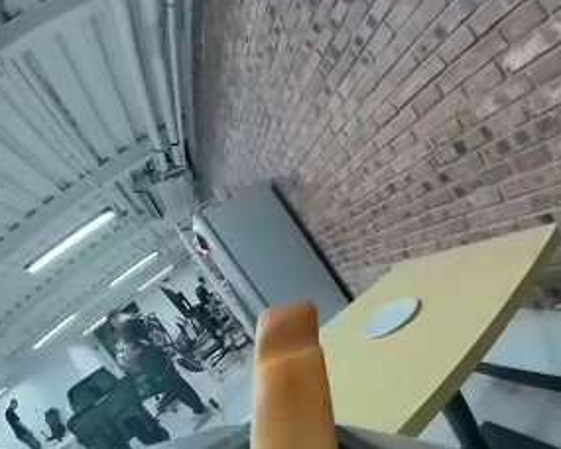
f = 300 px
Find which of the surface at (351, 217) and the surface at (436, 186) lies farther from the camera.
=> the surface at (351, 217)
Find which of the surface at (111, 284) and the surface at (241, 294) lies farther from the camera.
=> the surface at (111, 284)
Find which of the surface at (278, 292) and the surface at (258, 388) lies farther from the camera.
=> the surface at (278, 292)
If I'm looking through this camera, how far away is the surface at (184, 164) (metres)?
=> ~3.78 m
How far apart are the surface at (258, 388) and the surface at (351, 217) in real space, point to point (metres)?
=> ~1.58 m
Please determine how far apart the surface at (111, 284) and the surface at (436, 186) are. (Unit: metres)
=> ~5.32 m
